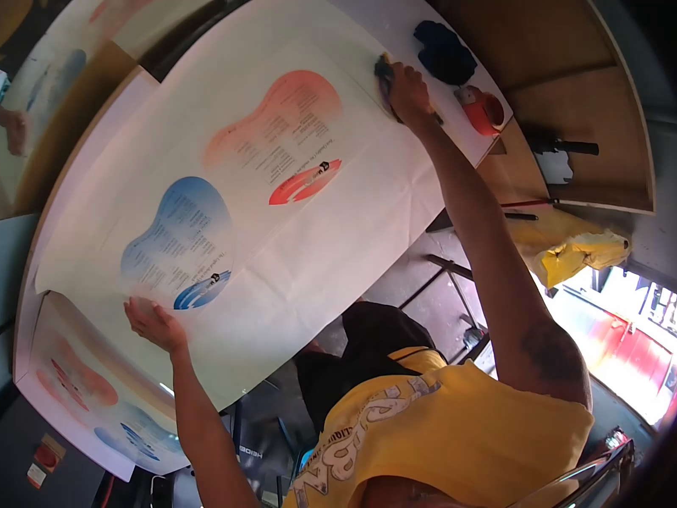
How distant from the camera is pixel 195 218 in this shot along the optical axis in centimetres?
44.1

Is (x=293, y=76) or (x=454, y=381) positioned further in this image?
(x=293, y=76)

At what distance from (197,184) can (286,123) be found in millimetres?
207

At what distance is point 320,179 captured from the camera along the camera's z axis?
48.4 cm

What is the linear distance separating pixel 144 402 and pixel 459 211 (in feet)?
2.833

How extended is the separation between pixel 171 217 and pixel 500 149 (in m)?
1.058

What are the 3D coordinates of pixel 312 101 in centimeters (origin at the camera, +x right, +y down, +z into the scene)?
(-4.2, -29.7, 44.2)

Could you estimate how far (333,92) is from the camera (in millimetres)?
448

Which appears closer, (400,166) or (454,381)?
(454,381)

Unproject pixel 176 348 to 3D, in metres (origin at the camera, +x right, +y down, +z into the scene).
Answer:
(-0.327, 0.201, 0.434)

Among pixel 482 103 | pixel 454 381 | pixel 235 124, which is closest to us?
pixel 454 381

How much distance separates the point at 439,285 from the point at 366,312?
1000mm

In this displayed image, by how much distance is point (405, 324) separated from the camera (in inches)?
24.26

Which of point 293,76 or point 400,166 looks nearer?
point 293,76

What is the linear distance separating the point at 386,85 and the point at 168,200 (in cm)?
50.5

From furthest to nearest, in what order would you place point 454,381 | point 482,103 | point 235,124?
point 482,103
point 235,124
point 454,381

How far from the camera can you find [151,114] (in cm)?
32.3

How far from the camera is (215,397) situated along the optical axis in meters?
0.547

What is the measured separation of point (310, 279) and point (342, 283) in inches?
2.79

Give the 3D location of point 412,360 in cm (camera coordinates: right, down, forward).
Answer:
(17.1, 23.8, 53.3)

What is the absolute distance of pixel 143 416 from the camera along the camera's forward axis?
466 millimetres

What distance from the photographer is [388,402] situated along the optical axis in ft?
0.884

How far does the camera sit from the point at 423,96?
43.7 cm
